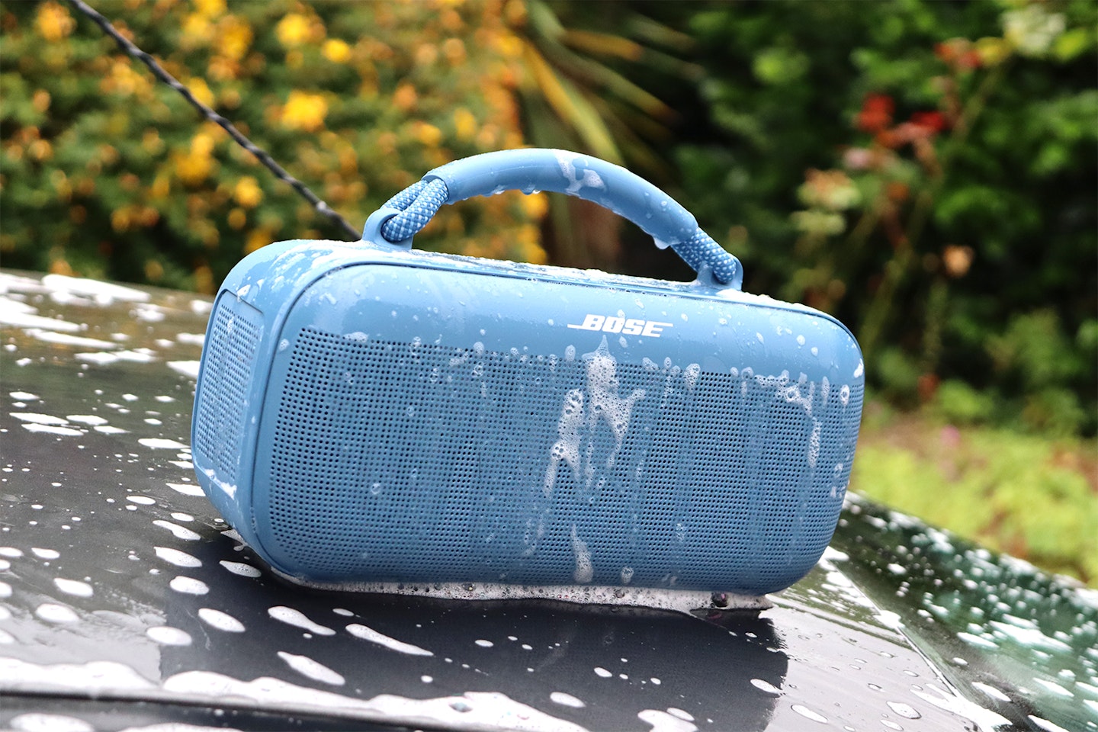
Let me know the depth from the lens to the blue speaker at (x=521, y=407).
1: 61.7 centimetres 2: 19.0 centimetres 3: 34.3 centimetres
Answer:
1
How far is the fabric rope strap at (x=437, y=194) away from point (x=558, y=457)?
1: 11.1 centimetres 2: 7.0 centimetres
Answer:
1
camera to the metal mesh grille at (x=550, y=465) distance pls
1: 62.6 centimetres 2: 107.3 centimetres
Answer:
1
